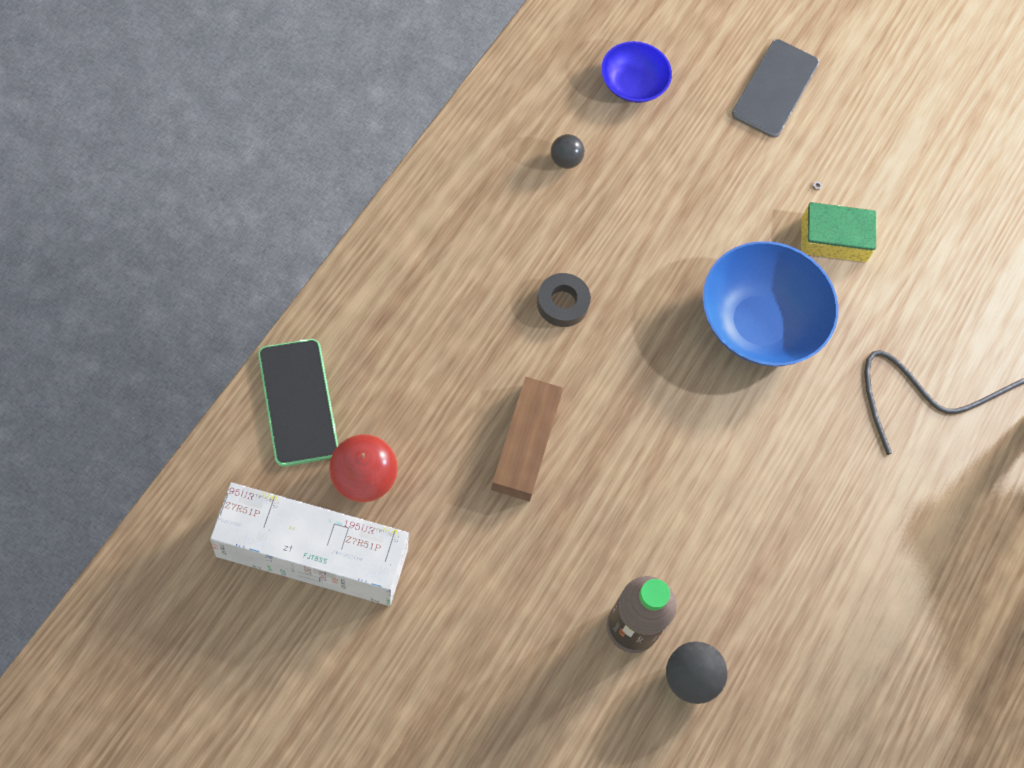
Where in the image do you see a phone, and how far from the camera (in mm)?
[298,402], 1713 mm

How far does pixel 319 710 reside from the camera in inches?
62.48

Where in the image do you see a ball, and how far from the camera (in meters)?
(567, 151), 1.840 meters

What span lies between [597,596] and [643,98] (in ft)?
2.19

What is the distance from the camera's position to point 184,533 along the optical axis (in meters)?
1.65

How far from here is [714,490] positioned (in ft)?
5.66

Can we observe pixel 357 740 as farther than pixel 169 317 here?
No

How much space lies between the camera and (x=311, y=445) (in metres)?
1.69

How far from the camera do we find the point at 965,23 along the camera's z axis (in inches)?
79.62

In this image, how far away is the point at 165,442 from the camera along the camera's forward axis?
259.9 cm

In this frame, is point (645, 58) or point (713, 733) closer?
point (713, 733)

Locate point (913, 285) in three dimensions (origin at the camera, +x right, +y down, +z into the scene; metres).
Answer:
(0.504, -0.124, 1.855)

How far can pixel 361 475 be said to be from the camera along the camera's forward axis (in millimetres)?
1624

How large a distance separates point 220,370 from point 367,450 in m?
1.09

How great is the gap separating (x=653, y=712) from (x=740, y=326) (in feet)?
1.59

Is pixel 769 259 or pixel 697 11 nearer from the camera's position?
pixel 769 259

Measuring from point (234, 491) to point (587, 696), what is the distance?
0.45 m

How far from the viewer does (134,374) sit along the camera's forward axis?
2643mm

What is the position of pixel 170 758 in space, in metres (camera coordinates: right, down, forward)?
(-0.359, 0.394, 1.554)
